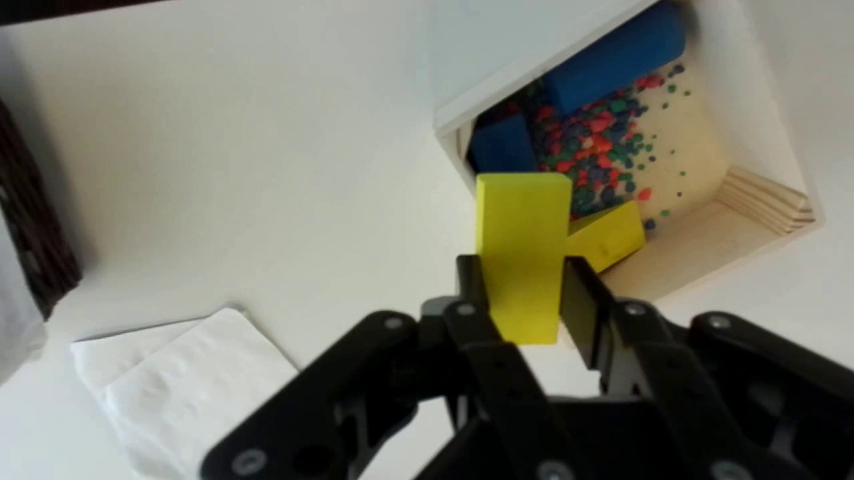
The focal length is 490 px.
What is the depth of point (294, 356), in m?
0.32
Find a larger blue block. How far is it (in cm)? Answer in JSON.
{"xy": [644, 44], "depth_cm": 22.3}
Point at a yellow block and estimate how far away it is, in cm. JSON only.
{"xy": [523, 199], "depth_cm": 15.1}
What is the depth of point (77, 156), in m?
0.28
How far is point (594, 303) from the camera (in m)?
0.13
